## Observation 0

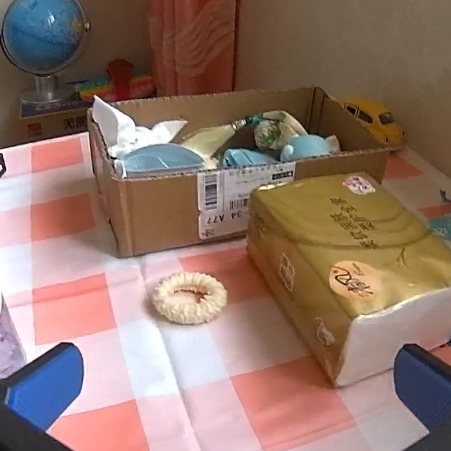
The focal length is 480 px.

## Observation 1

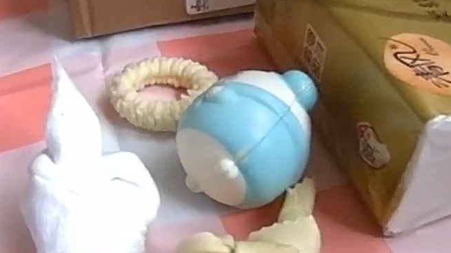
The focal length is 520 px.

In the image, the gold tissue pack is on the right.
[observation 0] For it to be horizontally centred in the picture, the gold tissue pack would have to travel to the left.
